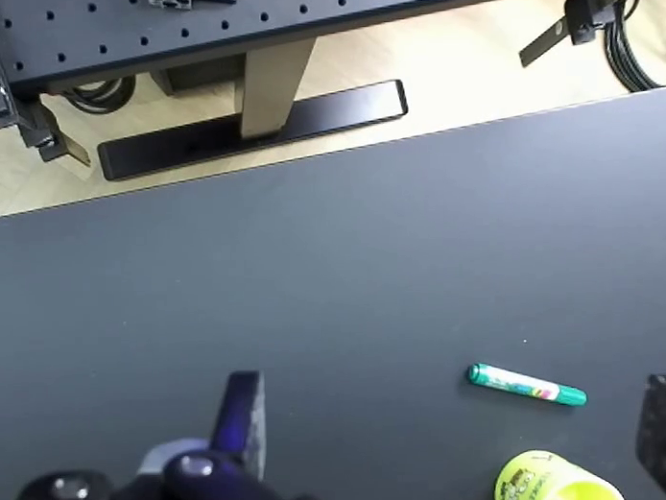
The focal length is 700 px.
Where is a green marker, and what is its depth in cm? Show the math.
Location: (488, 377)
Opposite edges: (469, 371), (586, 400)
Span in the image = √((586 - 469)² + (400 - 371)²) = 121 px
True span ≈ 12.2 cm
Distance from the camera = focal length × true span / span in the image = 700 × 12.2 / 121 = 70.6 cm
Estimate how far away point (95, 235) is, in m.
0.63
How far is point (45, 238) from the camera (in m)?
0.62
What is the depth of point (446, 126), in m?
1.43
